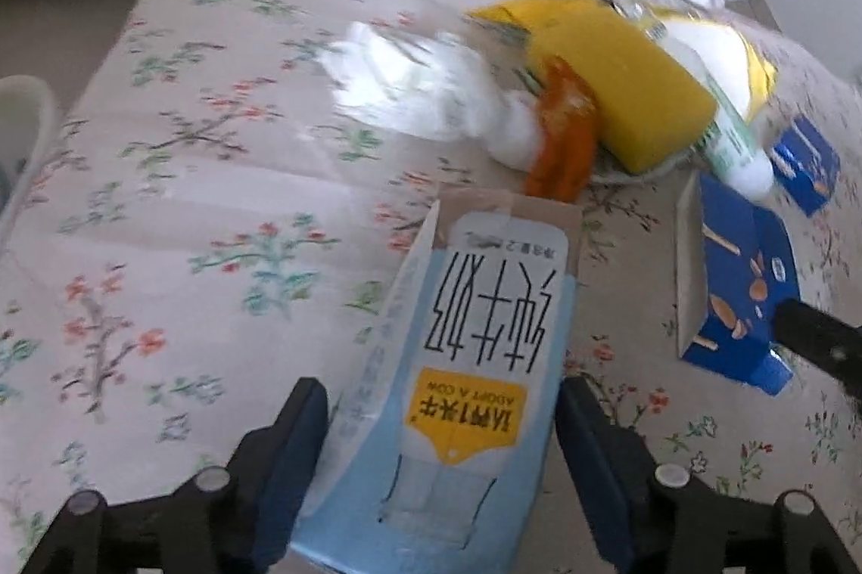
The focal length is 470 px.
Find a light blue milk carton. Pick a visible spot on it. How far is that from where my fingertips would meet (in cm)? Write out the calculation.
Where the fingertips would meet: at (439, 393), depth ≈ 13.1 cm
Light blue milk carton: at (459, 386), depth ≈ 10.8 cm
Ahead = object depth − fingertip depth = 10.8 − 13.1 = -2.3 cm
Right of the fingertips ≈ 0.5 cm
Down from the fingertips ≈ -0.8 cm
Straight-line distance = √(ahead² + right² + down²) = √((-2.3)² + 0.5² + (-0.8)²) = 2.5 cm
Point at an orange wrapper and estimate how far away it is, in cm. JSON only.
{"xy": [561, 137], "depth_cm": 18.3}
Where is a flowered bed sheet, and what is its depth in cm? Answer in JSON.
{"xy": [194, 265], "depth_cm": 16.2}
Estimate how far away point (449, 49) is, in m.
0.178
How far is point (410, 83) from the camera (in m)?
0.180
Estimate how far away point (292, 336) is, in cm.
15.8
